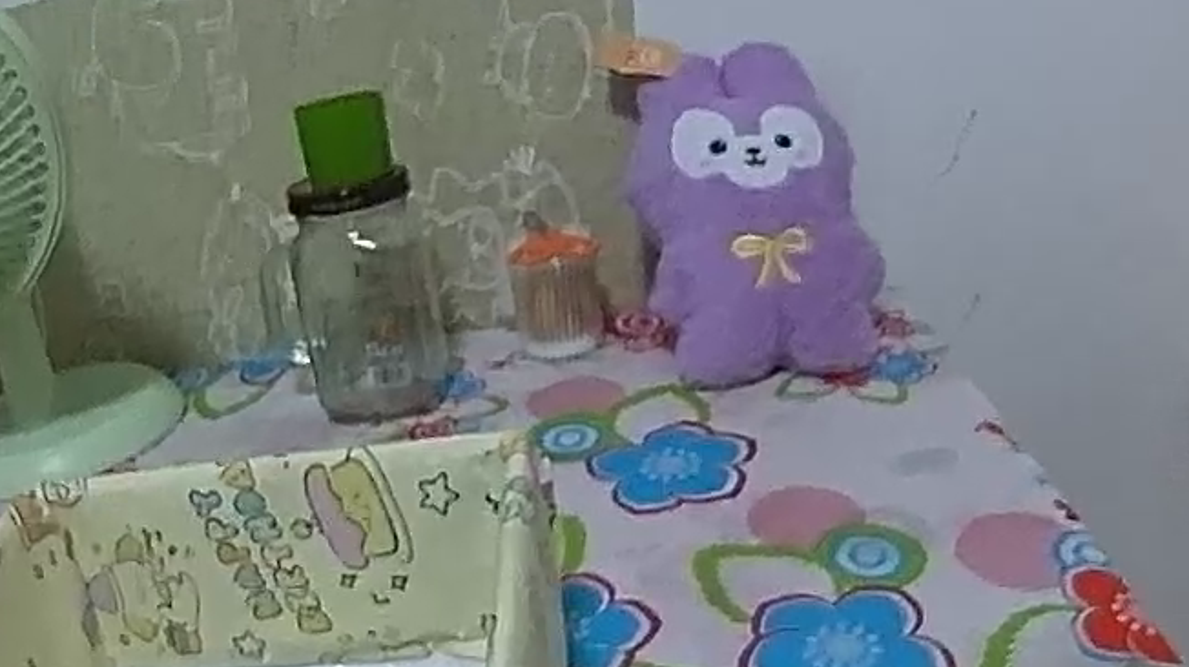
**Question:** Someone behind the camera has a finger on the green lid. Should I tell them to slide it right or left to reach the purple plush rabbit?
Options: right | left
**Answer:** right

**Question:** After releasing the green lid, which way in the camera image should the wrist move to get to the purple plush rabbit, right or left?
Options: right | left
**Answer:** right

